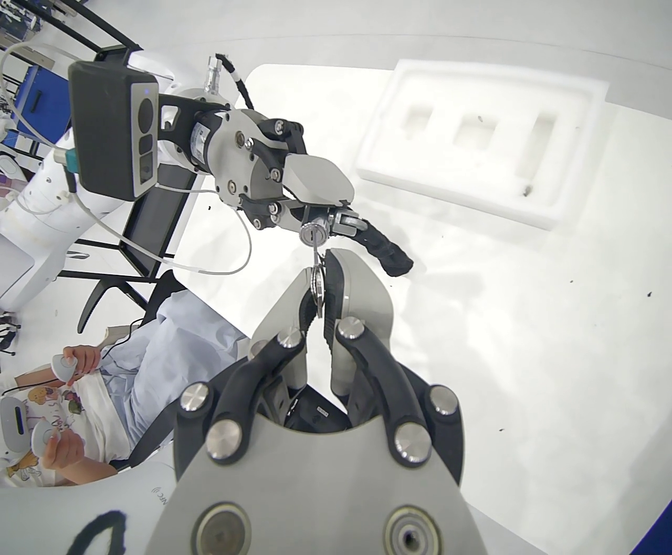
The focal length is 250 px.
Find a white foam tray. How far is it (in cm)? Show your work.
Position in the image: (484, 154)
Edge pixels: (381, 102), (582, 158)
Apparent size = √((582 − 381)² + (158 − 102)²) = 209 px
Physical size ≈ 30.8 cm
Distance from the camera = focal length × physical size / apparent size = 250 × 30.8 / 209 = 36.8 cm
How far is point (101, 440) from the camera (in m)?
0.613
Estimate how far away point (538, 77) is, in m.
0.322
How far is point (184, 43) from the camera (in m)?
1.788
